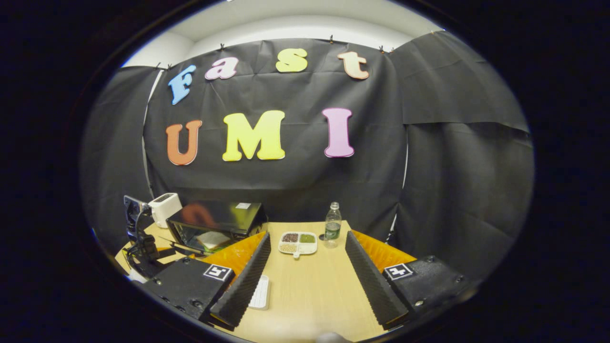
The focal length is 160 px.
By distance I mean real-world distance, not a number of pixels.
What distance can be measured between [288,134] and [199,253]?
72.0 cm

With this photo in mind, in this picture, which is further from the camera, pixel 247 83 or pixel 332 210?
pixel 247 83

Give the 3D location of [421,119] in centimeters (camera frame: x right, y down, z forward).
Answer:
(61.0, -32.7, 57.6)

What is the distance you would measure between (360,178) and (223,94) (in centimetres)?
92.8

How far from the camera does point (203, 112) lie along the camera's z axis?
637 millimetres

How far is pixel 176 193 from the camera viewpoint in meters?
0.681

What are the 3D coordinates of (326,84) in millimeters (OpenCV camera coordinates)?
(110, -547, 679)

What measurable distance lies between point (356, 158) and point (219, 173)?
0.727 metres

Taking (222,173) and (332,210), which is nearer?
(332,210)

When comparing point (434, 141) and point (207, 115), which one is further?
point (207, 115)

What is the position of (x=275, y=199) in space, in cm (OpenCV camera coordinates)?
(-15.9, 14.5, 76.9)

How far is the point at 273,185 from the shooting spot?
75.6 centimetres

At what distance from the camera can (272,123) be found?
27.95 inches

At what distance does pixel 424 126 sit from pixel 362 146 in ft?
1.260

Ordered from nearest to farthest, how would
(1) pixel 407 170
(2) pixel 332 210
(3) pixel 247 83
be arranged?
(2) pixel 332 210 → (3) pixel 247 83 → (1) pixel 407 170

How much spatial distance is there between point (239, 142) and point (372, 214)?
87.5cm

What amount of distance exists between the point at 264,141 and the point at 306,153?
0.722 ft

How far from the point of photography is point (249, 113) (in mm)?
686

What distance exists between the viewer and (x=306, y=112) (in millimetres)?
709

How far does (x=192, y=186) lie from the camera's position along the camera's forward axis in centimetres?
70.4

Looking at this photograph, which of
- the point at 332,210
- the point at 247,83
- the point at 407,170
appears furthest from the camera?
the point at 407,170

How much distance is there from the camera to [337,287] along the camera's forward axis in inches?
13.15

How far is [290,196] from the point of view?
772 millimetres
